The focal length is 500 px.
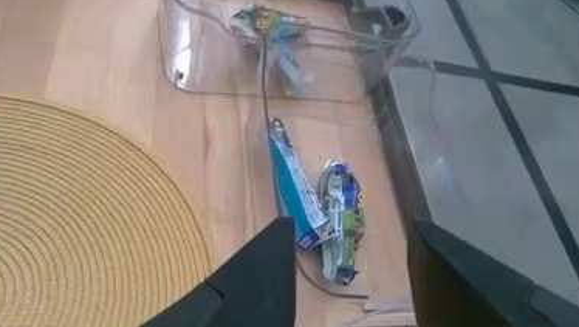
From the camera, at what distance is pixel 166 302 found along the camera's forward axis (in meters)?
0.366

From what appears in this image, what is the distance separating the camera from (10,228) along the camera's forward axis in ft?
1.193

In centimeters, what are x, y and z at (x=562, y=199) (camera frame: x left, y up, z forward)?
(-106.5, -13.8, 190.6)

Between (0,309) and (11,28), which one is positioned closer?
(0,309)

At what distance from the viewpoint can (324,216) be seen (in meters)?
0.425

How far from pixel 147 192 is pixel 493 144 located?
5.966ft

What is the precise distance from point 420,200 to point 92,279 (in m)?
0.302

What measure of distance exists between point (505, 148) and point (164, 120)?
1.809 meters

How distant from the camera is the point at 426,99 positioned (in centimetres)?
57.8

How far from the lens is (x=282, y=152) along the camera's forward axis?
44.3 cm

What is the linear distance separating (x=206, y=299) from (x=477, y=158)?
1.966 metres

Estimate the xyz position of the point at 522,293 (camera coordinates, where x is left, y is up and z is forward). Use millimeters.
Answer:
(-34, -19, 72)

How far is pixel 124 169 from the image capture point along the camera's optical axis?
422 mm

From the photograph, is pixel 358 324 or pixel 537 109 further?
pixel 537 109

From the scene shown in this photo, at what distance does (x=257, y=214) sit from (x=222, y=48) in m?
0.204

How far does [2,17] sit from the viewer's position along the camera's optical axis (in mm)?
482

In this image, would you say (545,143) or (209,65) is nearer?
(209,65)

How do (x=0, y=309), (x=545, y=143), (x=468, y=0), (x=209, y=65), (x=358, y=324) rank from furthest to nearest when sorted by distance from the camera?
1. (x=468, y=0)
2. (x=545, y=143)
3. (x=209, y=65)
4. (x=358, y=324)
5. (x=0, y=309)

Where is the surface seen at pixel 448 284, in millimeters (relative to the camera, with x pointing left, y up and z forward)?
(-26, -20, 82)

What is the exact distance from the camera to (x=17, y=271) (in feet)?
1.141

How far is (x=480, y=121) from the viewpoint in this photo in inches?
80.31

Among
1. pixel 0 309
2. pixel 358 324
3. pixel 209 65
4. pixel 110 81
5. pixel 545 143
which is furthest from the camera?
pixel 545 143

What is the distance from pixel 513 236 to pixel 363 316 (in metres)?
1.497
